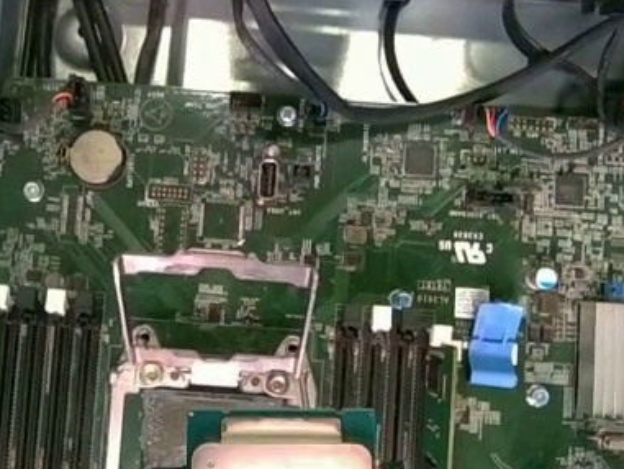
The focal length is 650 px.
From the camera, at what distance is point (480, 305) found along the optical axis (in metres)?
0.244

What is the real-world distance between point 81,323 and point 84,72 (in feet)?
0.337

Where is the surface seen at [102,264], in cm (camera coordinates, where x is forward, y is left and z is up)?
(23.8, 7.9, -1.1)

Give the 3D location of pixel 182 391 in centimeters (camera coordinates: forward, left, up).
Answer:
(23.5, 4.7, -5.7)

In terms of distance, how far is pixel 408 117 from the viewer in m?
0.245

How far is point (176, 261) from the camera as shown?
0.615 ft

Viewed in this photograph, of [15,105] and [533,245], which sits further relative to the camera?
[533,245]

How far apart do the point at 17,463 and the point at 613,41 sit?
0.269 metres

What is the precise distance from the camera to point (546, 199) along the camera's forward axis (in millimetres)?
258

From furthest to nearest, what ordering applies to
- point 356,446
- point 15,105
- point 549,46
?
1. point 549,46
2. point 15,105
3. point 356,446

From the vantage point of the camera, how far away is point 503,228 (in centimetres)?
25.5

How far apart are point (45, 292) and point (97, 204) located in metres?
0.038

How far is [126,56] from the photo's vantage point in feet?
0.856

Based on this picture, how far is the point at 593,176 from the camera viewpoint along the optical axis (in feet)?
0.855

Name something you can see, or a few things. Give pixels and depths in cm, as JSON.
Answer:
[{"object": "cpu cover", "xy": [212, 295], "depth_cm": 24.2}]

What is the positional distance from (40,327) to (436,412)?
14.5cm

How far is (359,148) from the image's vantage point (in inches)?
9.92

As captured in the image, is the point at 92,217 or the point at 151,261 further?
the point at 92,217
